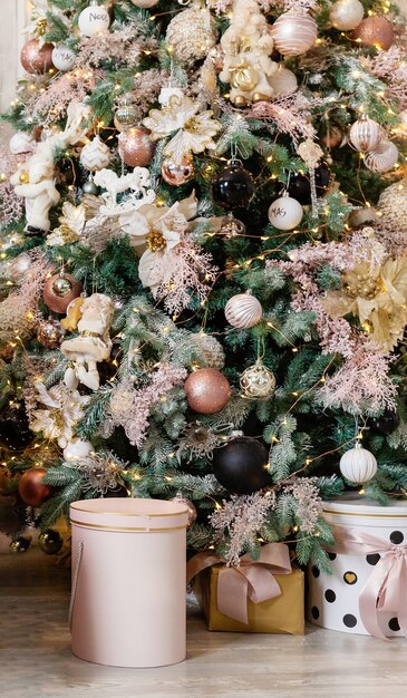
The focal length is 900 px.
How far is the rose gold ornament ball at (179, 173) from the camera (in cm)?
202.7
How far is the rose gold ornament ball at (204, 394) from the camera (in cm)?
191.4
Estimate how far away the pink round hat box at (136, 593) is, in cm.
165.2
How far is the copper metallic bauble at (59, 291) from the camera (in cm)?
213.9
